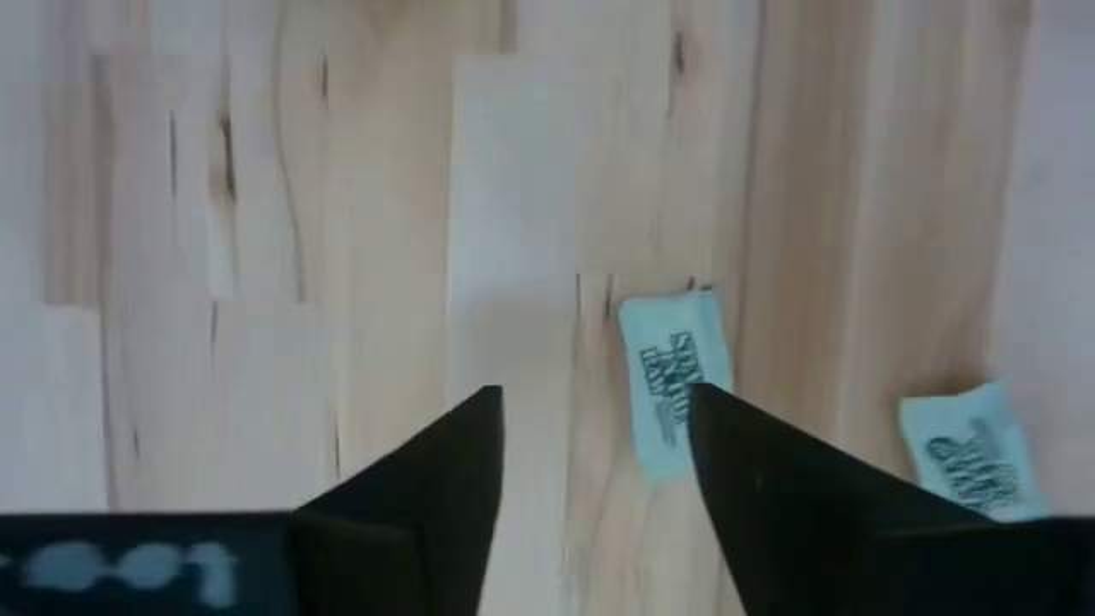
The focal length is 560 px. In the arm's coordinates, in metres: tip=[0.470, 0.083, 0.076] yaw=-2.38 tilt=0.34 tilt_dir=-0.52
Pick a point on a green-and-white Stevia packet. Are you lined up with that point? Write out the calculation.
Green-and-white Stevia packet: at (674, 397)
Where the gripper would land: (606, 366)
Error right in the picture ~ 0.022 m
Error up in the picture ~ -0.010 m
Picture right, in the arm's axes = (cos(yaw), sin(yaw)) = (cos(-2.38), sin(-2.38)) = (-0.724, -0.690)
Picture up, in the arm's axes = (-sin(yaw), cos(yaw)) = (0.690, -0.724)
Move = error right * picture right + error up * picture up = 0.022 * (-0.724, -0.690) + (-0.010) * (0.690, -0.724) = (-0.023, -0.008) m
Goal = tip + move = (0.470, 0.083) + (-0.023, -0.008) = (0.447, 0.075) m
Distance to move = sqrt((-0.023)**2 + (-0.008)**2) = 0.024 m
Lined up (within 0.02 m)? 0.024 >= 0.02, so no
